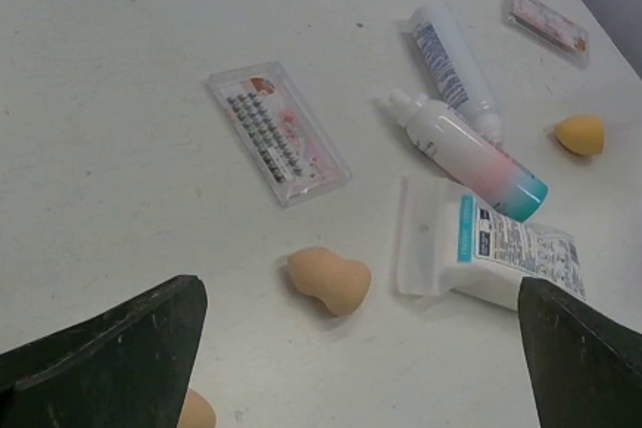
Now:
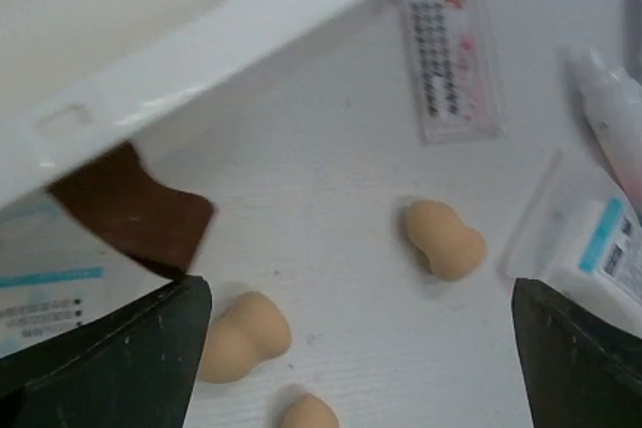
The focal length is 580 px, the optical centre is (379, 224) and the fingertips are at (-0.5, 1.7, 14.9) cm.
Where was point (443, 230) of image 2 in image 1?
[325, 267]
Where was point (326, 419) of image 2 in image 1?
out of view
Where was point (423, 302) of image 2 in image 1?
[333, 344]
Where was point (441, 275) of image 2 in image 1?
[341, 313]
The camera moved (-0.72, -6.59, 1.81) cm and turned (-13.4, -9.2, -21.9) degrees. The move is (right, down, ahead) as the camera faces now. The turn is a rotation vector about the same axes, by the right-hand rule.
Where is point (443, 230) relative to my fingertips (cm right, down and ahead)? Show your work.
Match in image 1: (325, 267)
Lens distortion: small
With the camera's turn undone = (325, 267) rotated by (13.4, 9.2, 21.9) degrees = (430, 128)
Parallax in y = 128 - 230 = -102 px
Pixels from centre = 128 - 224 = -96 px
Depth = (focal length * move down - pixels from centre * move ahead) / parallax = (580 * (-6.59) - (-96) * 1.81) / (-102) = (-3822.2 - (-173.76)) / (-102) = -3648.44 / (-102) = 35.8 cm
Right of the camera = (x - centre x) * depth / focal length = (443 - 379) * 35.8 / 580 = 4.0 cm
Down from the camera = (y - centre y) * depth / focal length = (230 - 224) * 35.8 / 580 = 0.4 cm
From the fingertips = (right, down, depth) - fingertips = (4.0, 0.4, 35.8) - (-0.5, 1.7, 14.9) = (4.5, -1.3, 20.9) cm
Would closing now pinch that exact spot? no
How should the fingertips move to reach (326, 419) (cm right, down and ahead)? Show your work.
Match in image 1: out of view, so can't triangulate
Depth by eye ≈ 32.3 cm
Right of the camera = (x - centre x) * depth / focal length = (326 - 379) * 32.3 / 580 = -3.0 cm
Down from the camera = (y - centre y) * depth / focal length = (419 - 224) * 32.3 / 580 = 10.9 cm
From the fingertips = (right, down, depth) - fingertips = (-3.0, 10.9, 32.3) - (-0.5, 1.7, 14.9) = (-2.5, 9.2, 17.4) cm
Would closing now pinch that exact spot? no
